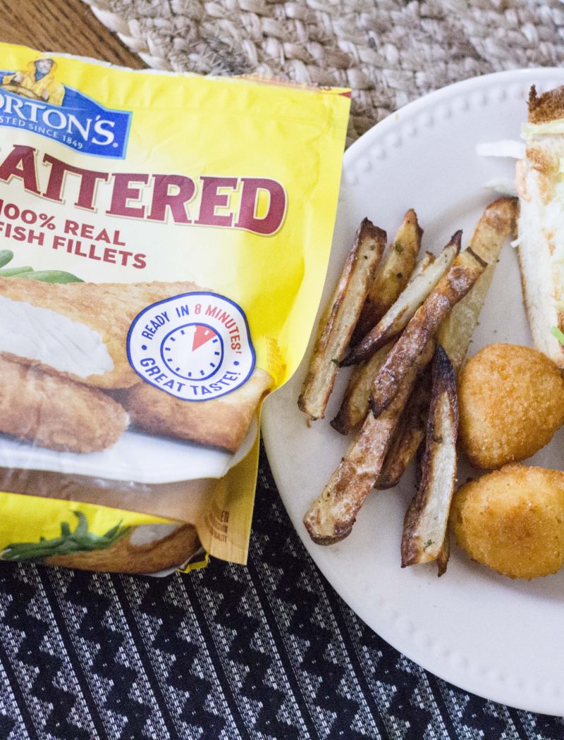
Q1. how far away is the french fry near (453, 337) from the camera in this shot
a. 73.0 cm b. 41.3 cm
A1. b.

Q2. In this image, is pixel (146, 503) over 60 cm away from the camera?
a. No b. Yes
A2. a.

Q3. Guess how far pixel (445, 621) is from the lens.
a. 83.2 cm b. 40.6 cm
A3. b.

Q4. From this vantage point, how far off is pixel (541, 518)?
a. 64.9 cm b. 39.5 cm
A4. b.

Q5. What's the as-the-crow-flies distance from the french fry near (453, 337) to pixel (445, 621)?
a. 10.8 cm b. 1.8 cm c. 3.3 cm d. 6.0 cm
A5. a.

